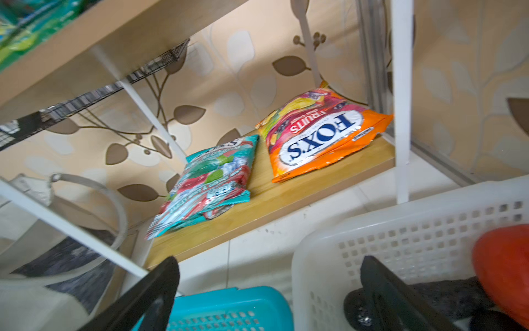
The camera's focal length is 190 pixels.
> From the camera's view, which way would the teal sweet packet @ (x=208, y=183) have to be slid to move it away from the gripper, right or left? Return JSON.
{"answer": "left"}
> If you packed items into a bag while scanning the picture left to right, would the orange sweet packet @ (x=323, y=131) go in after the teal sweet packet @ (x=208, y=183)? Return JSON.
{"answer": "yes"}
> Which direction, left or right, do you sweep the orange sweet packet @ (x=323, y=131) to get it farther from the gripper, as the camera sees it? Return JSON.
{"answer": "right"}
